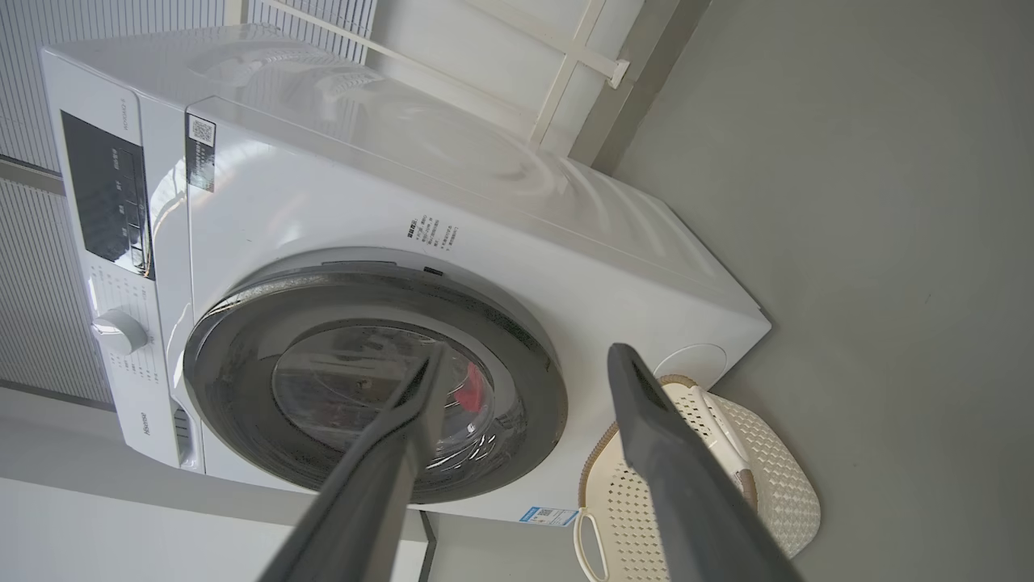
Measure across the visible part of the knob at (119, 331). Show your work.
True span ≈ 5.4 cm
Opposite edges: (102, 314), (137, 349)
Span in the image = √((137 - 102)² + (349 - 314)²) = 49 px
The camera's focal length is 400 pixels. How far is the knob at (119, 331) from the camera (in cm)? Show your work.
Distance = focal length × true span / span in the image = 400 × 5.4 / 49 = 44.1 cm
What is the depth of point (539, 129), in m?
1.128
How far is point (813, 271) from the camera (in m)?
0.492
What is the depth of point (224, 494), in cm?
159.9
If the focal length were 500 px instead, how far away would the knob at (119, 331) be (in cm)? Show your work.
Distance = focal length × true span / span in the image = 500 × 5.4 / 49 = 55.1 cm
